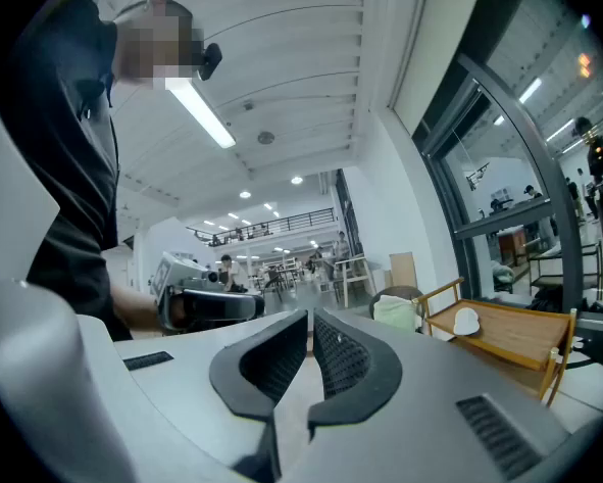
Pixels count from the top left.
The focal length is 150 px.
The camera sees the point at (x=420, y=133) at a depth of 37.9 inches.
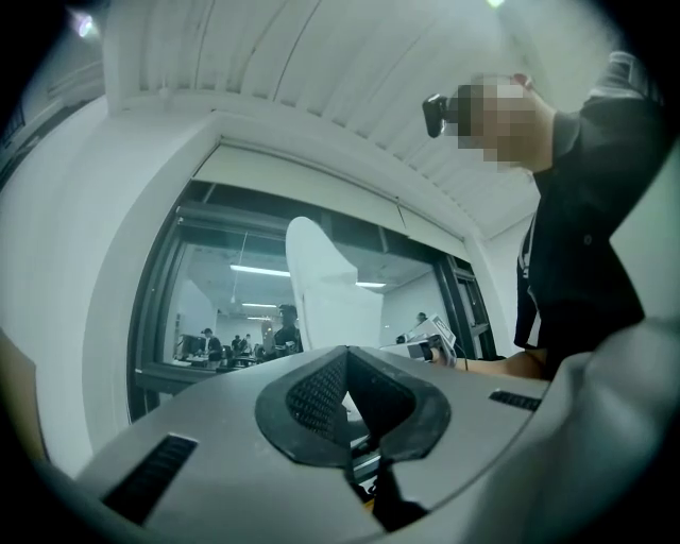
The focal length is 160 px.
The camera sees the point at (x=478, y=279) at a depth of 82.8 inches.
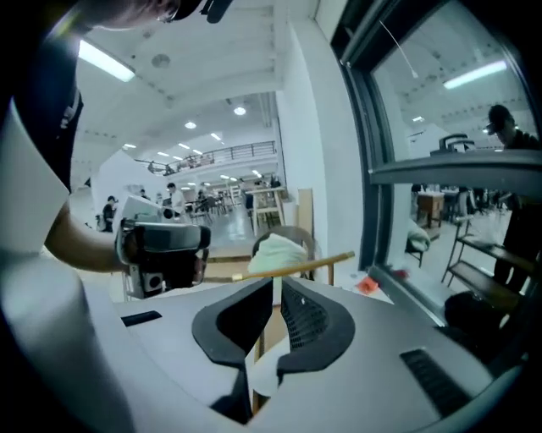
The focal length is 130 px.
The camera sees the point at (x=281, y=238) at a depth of 44.6 inches.
